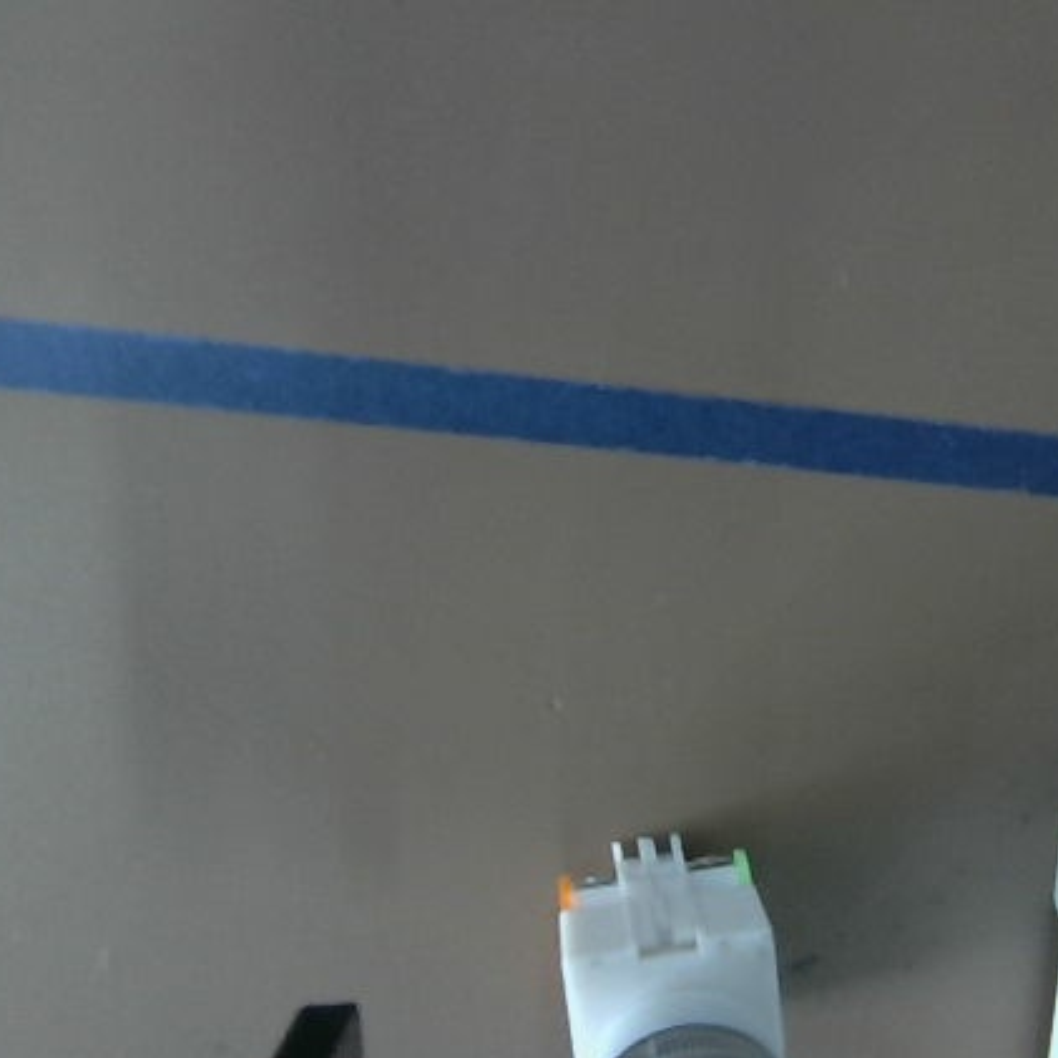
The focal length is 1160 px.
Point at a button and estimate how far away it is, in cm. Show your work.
Location: (674, 1044)
Edge pixels: (572, 1044), (783, 1012)
Apparent size = √((783 − 572)² + (1044 − 1012)²) = 213 px
Physical size ≈ 2.9 cm
Depth = focal length × physical size / apparent size = 1160 × 2.9 / 213 = 15.8 cm
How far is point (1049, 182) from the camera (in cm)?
17.2
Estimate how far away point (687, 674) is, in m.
0.186
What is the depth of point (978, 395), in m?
0.179
